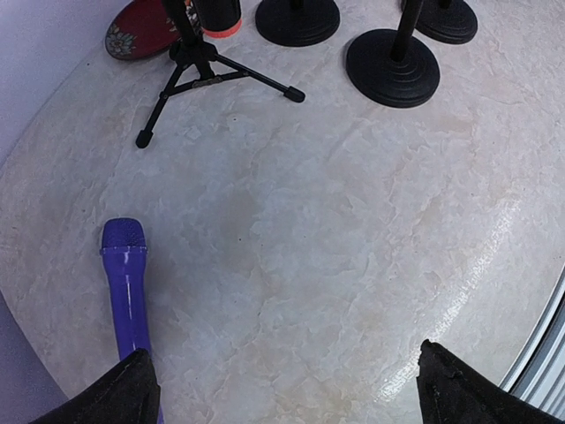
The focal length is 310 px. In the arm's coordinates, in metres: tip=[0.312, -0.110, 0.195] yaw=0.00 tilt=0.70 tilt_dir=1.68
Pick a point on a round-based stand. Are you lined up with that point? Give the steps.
Round-based stand: at (289, 22)
Going straight down, the gripper lands at: (305, 316)
Gap right in the picture ≈ -0.006 m
Gap up in the picture ≈ 0.335 m
Picture right, in the arm's axes = (cos(yaw), sin(yaw)) = (cos(0.00), sin(0.00)) = (1.000, 0.000)
Picture up, in the arm's axes = (-sin(yaw), cos(yaw)) = (0.000, 1.000)
Move = gap right × picture right + gap up × picture up = -0.006 × (1.000, 0.000) + 0.335 × (0.000, 1.000) = (-0.006, 0.335) m
Goal = tip + move = (0.312, -0.110) + (-0.006, 0.335) = (0.306, 0.225) m
Length of the move = √((-0.006)² + 0.335²) = 0.335 m
Lined up (within 0.02 m)? 0.335 ≥ 0.02, so no
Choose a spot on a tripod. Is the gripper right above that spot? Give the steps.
Tripod: at (189, 52)
Going straight down, the gripper lands at: (305, 316)
Gap right in the picture ≈ -0.101 m
Gap up in the picture ≈ 0.244 m
Picture right, in the arm's axes = (cos(yaw), sin(yaw)) = (cos(0.00), sin(0.00)) = (1.000, 0.000)
Picture up, in the arm's axes = (-sin(yaw), cos(yaw)) = (0.000, 1.000)
Move = gap right × picture right + gap up × picture up = -0.101 × (1.000, 0.000) + 0.244 × (0.000, 1.000) = (-0.101, 0.244) m
Goal = tip + move = (0.312, -0.110) + (-0.101, 0.244) = (0.211, 0.134) m
Length of the move = √((-0.101)² + 0.244²) = 0.264 m
Lined up (within 0.02 m)? 0.264 ≥ 0.02, so no
